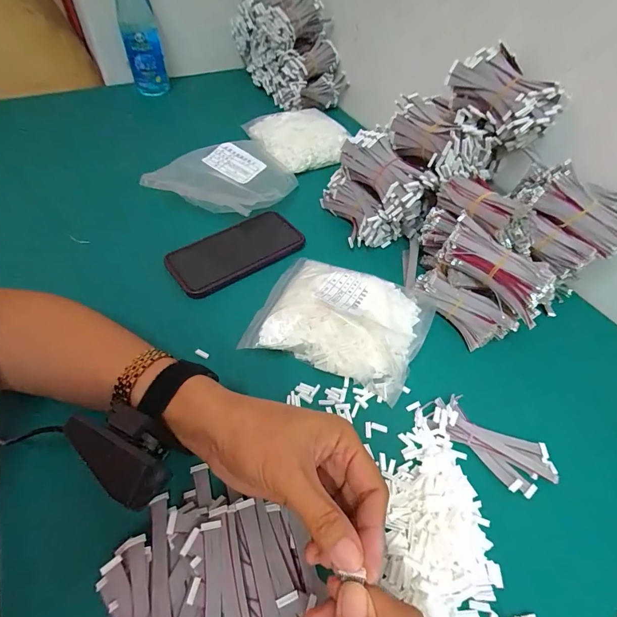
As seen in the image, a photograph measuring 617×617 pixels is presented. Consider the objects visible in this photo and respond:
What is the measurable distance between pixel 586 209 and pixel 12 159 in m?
1.013

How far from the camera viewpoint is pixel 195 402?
222 mm

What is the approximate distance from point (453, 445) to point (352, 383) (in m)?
0.098

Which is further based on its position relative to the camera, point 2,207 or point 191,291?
point 2,207

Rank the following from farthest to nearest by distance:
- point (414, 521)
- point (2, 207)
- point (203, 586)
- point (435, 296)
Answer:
point (2, 207), point (435, 296), point (414, 521), point (203, 586)

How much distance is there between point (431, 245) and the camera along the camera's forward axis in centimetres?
41.4

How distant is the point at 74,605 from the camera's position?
10.03 inches

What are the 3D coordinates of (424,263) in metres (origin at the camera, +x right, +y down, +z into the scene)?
(0.139, -0.053, 0.434)

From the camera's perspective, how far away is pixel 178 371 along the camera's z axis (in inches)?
9.65

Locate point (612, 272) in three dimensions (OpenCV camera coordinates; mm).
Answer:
(342, -40, 414)

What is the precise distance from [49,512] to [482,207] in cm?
46.3

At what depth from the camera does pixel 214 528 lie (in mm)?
230

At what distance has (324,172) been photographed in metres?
0.575

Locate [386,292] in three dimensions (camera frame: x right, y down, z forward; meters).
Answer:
(0.082, -0.016, 0.376)

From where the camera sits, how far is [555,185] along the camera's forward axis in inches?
13.57

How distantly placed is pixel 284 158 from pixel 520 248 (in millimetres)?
367

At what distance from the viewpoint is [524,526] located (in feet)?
0.893

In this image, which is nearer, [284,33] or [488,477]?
[488,477]

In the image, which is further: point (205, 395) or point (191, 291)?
point (191, 291)

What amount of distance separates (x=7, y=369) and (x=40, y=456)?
0.255 ft

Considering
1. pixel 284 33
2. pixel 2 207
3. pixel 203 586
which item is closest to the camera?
pixel 203 586

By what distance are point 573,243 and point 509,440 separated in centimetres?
20.1

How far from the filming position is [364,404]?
1.065 ft
